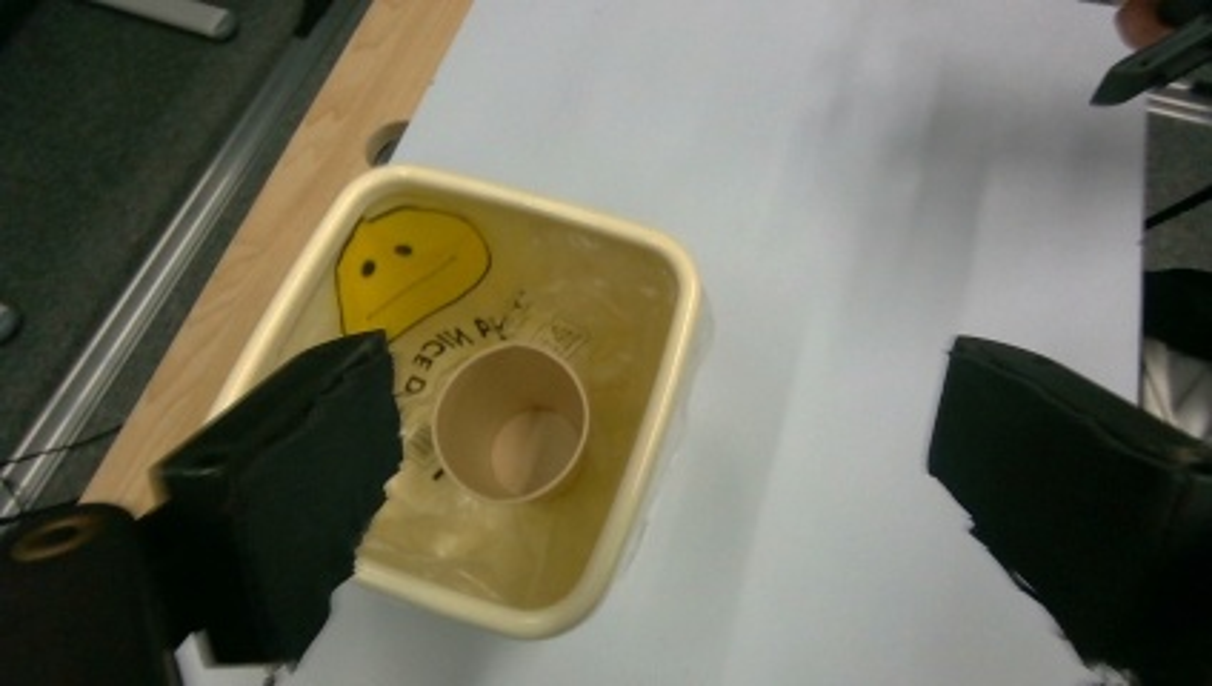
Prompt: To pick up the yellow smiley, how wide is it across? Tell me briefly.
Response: Close to 6.9cm.

